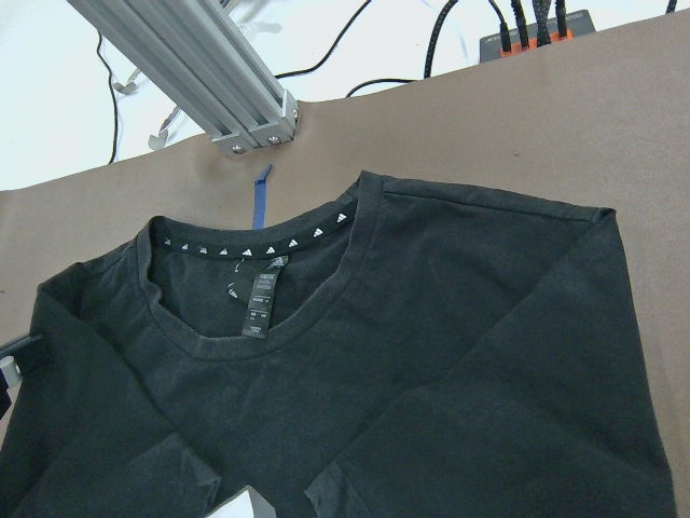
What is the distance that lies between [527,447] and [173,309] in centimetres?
25.5

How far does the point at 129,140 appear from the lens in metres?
0.66

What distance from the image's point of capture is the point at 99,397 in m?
0.36

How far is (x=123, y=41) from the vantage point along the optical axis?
30.1 centimetres

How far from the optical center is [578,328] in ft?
0.83

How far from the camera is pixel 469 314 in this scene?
0.28 metres

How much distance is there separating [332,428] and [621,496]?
14.7 centimetres

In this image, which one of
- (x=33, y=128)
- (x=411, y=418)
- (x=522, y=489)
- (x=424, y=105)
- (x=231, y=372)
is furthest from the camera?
(x=33, y=128)

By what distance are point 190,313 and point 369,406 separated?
153mm

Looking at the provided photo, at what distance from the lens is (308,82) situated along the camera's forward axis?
1.852 feet

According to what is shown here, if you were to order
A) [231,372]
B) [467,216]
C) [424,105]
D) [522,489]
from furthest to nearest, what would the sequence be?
[424,105]
[231,372]
[467,216]
[522,489]

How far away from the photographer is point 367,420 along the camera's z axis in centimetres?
28.2

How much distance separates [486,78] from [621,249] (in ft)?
0.49

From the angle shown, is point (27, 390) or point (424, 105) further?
point (27, 390)

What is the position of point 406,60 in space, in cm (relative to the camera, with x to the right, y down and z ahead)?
(6.3, -20.4, 51.8)

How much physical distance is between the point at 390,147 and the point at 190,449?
24.2cm

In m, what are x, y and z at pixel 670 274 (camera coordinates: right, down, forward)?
(0.164, 0.009, 0.252)

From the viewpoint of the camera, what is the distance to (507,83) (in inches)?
13.11

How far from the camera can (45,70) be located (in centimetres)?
81.9

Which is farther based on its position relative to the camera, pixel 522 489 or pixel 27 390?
pixel 27 390

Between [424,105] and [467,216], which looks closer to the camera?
[467,216]

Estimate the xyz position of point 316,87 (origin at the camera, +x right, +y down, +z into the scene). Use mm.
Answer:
(-33, -189, 556)

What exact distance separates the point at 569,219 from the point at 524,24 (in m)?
0.22
